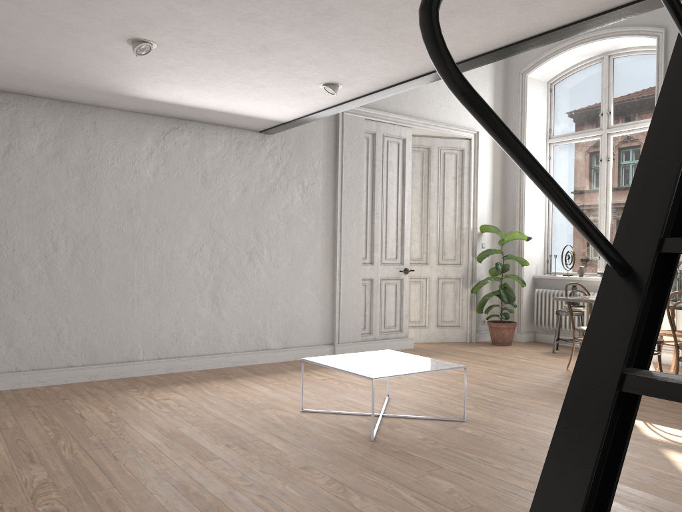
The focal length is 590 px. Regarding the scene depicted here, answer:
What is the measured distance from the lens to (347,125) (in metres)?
6.93

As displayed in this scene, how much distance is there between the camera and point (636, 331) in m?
0.99

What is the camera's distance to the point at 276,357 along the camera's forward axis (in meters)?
6.39

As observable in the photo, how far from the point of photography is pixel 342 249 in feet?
22.7

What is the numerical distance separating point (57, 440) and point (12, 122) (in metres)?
2.79

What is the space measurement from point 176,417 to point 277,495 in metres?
1.57

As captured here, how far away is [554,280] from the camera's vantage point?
8.20 meters

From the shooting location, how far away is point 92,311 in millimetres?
5308

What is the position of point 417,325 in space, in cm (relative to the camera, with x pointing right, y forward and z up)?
(105, 805, -88)

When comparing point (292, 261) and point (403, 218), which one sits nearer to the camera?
point (292, 261)

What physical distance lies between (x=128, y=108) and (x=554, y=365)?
16.8ft

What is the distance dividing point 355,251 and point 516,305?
2.48 metres

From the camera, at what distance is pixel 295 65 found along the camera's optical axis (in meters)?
4.06

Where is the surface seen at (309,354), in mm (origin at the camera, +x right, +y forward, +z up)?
(-355, 6632, -1046)

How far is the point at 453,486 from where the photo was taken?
2979 mm

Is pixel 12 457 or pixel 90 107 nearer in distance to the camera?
pixel 12 457

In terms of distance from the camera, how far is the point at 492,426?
13.3ft

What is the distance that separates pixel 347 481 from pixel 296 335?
3.60 meters

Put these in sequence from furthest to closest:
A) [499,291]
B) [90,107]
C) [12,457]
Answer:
1. [499,291]
2. [90,107]
3. [12,457]

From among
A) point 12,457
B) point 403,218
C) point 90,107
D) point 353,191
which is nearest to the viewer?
point 12,457

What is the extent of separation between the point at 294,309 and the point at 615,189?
4.53 m

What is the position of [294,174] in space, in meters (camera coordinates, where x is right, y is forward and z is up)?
(-0.52, 6.51, 0.96)

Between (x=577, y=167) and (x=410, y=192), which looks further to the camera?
(x=577, y=167)
